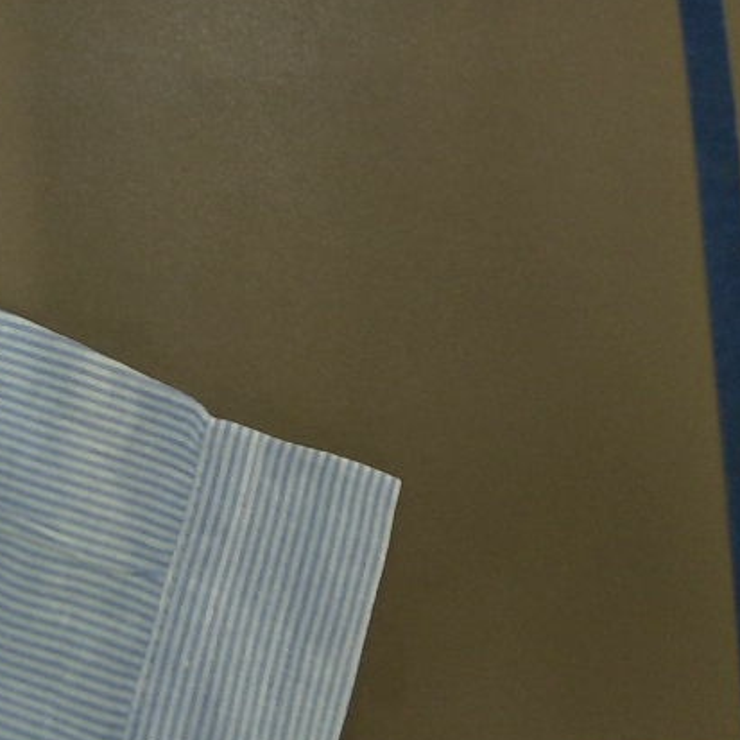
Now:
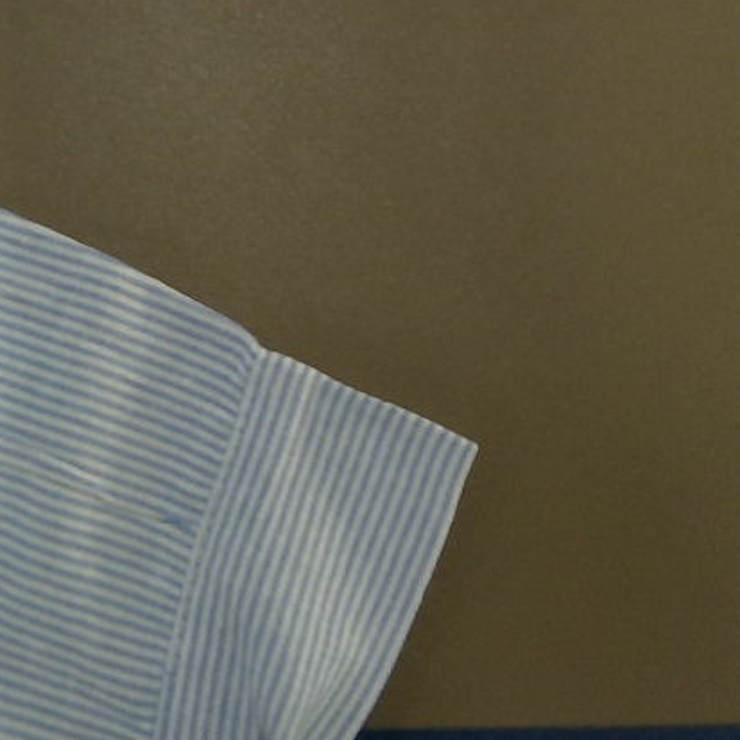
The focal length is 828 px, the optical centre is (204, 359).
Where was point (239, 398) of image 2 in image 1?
[195, 461]
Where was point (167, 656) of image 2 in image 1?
[134, 696]
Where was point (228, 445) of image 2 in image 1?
[188, 503]
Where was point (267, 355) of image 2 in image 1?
[216, 422]
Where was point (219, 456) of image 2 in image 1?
[180, 513]
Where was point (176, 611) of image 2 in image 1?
[144, 655]
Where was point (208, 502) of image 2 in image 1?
[173, 554]
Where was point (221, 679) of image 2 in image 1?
[179, 716]
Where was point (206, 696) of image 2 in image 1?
[167, 731]
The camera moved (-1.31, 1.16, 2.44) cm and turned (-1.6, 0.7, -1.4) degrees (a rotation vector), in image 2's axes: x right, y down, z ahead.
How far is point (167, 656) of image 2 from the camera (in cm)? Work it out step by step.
Match in image 1: (134, 696)
Lens distortion: small
Corrected for the turn = (134, 696) rotated by (1.6, -0.7, 1.4) degrees = (117, 668)
Parallax in x = 117 - 167 = -50 px
Pixels from centre = 117 - 204 = -87 px
Depth = (focal length * move right - pixels from centre * move ahead) / parallax = (828 * (-1.31) - (-87) * 2.44) / (-50) = (-1084.68 - (-212.28)) / (-50) = -872.4 / (-50) = 17.4 cm
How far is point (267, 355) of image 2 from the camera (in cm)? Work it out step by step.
Match in image 1: (216, 422)
Lens distortion: small
Corrected for the turn = (216, 422) rotated by (1.6, -0.7, 1.4) degrees = (205, 399)
Parallax in x = 205 - 267 = -62 px
Pixels from centre = 205 - 204 = 1 px
Depth = (focal length * move right - pixels from centre * move ahead) / parallax = (828 * (-1.31) - 1 * 2.44) / (-62) = (-1084.68 - 2.44) / (-62) = -1087.12 / (-62) = 17.5 cm
